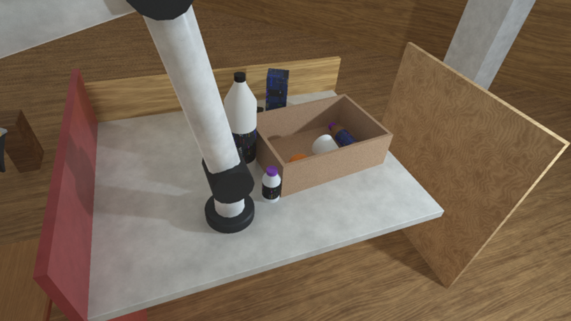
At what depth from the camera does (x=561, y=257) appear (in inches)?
66.00

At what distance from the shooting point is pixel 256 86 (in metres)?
1.285

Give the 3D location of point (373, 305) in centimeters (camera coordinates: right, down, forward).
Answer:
(38.0, 62.8, 142.1)

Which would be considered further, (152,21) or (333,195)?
(333,195)

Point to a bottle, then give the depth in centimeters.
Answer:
[271,185], 87.7 centimeters

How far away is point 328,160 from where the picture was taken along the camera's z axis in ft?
3.078

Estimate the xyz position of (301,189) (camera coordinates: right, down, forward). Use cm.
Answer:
(4.8, 8.5, 96.6)

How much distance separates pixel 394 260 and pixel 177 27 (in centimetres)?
147.0

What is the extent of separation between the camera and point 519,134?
41.47 inches

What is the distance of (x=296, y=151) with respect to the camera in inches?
43.22

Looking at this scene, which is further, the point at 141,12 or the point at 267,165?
the point at 267,165

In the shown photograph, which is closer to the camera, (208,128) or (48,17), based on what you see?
(48,17)

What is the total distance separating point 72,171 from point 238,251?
0.430 metres

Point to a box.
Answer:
(276, 88)

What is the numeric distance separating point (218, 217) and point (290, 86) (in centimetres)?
70.5

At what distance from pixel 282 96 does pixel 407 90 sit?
2.230 feet

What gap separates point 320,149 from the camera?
1.030m

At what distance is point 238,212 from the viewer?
0.837 m

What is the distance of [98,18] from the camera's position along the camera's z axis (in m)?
0.453
